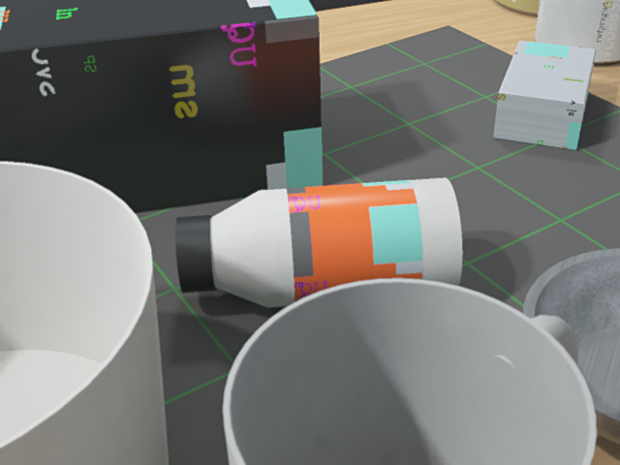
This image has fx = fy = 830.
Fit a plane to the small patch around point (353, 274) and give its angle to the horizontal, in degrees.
About 84 degrees.
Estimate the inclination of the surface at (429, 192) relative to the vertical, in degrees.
About 85 degrees.
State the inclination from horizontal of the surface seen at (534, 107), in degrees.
About 90 degrees.
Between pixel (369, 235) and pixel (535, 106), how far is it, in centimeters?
About 16.0 centimeters.
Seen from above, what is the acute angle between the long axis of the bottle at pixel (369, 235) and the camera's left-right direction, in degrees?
About 5 degrees.
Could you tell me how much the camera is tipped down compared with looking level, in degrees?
About 36 degrees.
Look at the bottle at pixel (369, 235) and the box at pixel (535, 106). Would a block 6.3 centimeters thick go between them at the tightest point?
Yes.
